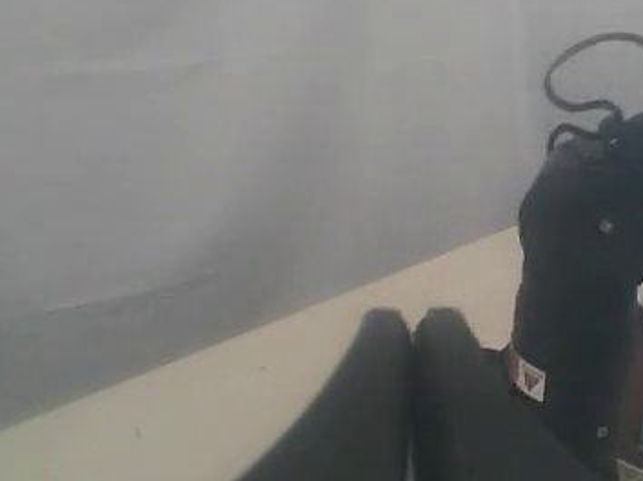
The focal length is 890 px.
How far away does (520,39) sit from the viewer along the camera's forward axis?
3.750 ft

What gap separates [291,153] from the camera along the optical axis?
104.1 cm

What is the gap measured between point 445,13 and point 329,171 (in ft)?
0.793

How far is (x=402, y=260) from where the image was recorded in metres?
1.181

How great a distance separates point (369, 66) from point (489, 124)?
21.3 cm

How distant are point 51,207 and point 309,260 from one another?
31.2 cm

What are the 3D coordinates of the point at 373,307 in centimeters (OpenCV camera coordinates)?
(4.5, 5.8, 78.3)

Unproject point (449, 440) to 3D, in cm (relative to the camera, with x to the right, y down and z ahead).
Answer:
(1.2, 1.8, 8.3)

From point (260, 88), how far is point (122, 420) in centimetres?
43.5

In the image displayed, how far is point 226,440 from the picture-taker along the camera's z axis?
2.126 feet

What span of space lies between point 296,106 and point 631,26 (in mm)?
554

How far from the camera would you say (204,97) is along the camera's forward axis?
969 mm

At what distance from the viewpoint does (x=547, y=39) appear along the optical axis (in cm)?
116.7

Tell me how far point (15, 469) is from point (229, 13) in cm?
50.2

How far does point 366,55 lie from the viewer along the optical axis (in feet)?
3.408

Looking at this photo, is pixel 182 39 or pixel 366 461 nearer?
pixel 366 461

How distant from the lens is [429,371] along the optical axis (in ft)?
0.318

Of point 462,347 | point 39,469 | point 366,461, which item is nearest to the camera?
point 366,461

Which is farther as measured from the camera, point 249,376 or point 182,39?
point 182,39

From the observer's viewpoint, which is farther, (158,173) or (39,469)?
(158,173)

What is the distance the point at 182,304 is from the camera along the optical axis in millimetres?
1052

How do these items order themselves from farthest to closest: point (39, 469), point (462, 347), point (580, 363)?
point (39, 469), point (580, 363), point (462, 347)

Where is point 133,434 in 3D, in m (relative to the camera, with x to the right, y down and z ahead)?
(-0.130, 0.135, 0.667)
